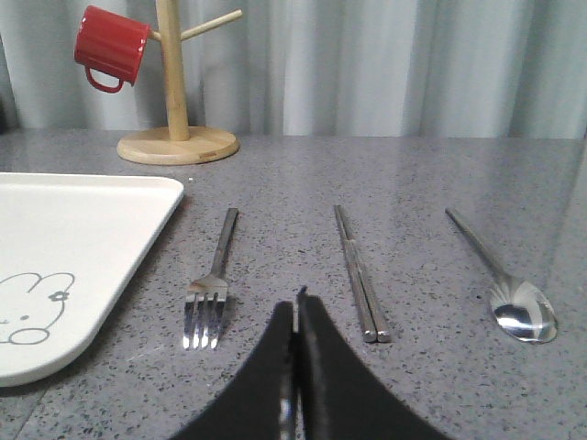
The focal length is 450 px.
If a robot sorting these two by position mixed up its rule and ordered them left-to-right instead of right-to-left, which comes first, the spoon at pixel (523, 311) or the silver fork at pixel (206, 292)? The silver fork.
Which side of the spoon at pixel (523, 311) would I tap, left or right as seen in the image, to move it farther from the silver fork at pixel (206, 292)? Left.
